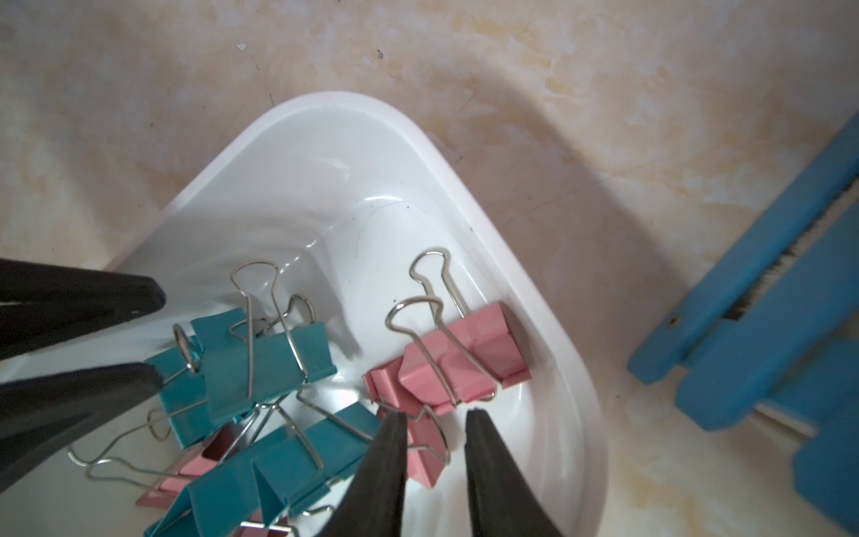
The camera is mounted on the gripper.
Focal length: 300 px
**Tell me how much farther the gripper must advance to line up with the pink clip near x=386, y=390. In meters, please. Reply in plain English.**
To be level with the pink clip near x=386, y=390, the gripper must still advance 0.04 m.

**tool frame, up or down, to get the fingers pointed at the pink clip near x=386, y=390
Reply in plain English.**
In the gripper's own frame, the vertical direction toward the pink clip near x=386, y=390 is down.

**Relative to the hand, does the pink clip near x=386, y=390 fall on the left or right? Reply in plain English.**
Aligning the TCP with the pink clip near x=386, y=390 requires a shift to the left.

